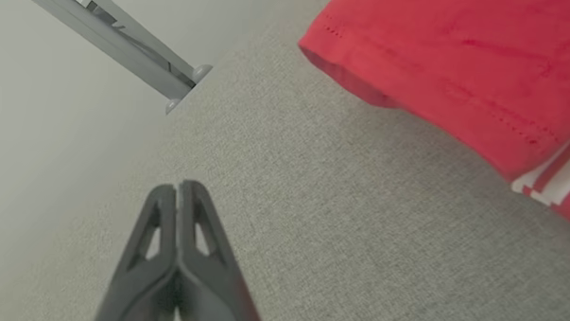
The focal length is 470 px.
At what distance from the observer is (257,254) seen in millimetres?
268

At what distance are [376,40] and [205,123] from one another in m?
0.218

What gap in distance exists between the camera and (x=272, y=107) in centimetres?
33.3

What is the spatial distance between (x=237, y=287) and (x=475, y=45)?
0.443ft

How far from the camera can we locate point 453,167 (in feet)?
0.747

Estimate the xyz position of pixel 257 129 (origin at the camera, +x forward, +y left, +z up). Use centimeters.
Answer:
(33.1, 2.0, 2.2)

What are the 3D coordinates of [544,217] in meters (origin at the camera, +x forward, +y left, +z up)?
(0.196, -0.093, -0.021)

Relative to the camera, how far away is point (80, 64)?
68.9 cm

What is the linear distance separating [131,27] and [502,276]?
643 millimetres

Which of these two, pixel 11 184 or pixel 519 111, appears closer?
pixel 519 111

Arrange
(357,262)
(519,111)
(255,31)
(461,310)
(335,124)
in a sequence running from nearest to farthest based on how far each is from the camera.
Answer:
(519,111), (461,310), (357,262), (335,124), (255,31)

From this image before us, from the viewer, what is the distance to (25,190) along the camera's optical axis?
78.7 centimetres

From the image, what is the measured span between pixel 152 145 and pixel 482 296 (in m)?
0.324

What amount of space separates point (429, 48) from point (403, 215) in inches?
3.13

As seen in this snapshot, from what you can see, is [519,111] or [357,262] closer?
[519,111]

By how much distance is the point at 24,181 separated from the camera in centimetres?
77.4

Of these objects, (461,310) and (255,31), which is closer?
(461,310)

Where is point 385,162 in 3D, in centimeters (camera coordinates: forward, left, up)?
(24.9, -4.7, 0.0)

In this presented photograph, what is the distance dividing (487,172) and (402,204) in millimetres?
36

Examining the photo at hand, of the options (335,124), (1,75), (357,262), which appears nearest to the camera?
(357,262)

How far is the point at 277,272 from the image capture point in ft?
0.831

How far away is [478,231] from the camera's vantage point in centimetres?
20.7

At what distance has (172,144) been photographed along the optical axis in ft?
1.354
